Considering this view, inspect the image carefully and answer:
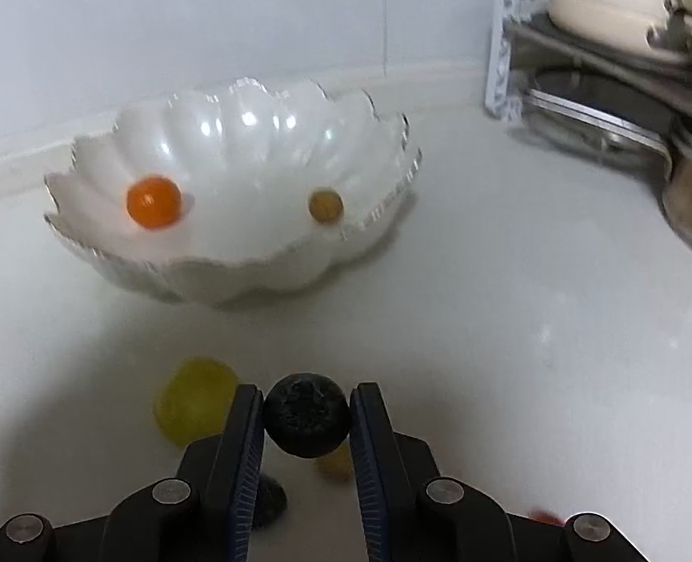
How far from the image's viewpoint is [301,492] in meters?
0.221

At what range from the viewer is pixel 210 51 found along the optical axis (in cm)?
44.1

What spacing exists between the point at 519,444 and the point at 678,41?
1.213 ft

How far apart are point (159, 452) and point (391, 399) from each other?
0.127 metres

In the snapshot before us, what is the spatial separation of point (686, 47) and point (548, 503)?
39.7cm

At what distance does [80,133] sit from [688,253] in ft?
1.961

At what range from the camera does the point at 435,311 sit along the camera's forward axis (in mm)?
313

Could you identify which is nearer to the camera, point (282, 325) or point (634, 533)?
point (634, 533)

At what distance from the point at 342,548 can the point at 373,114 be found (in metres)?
0.328

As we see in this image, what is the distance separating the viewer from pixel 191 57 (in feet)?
1.437

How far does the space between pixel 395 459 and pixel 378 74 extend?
507 mm

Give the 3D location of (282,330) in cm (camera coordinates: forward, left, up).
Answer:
(30.1, 3.9, -3.1)

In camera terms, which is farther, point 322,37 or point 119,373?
point 322,37

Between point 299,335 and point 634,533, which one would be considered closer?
point 634,533

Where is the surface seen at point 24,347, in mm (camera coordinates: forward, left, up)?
(282, 217, -47)

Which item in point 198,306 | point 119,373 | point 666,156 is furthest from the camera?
point 666,156

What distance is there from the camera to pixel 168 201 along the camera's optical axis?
0.357 meters

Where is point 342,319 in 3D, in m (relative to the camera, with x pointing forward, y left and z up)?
(0.307, 0.002, -0.024)

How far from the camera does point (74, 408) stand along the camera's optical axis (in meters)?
0.250

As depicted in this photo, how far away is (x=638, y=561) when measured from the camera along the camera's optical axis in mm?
54

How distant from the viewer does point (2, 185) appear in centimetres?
42.7

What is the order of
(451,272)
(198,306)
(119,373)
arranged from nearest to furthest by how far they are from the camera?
(119,373), (198,306), (451,272)

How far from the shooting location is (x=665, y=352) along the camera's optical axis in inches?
11.03
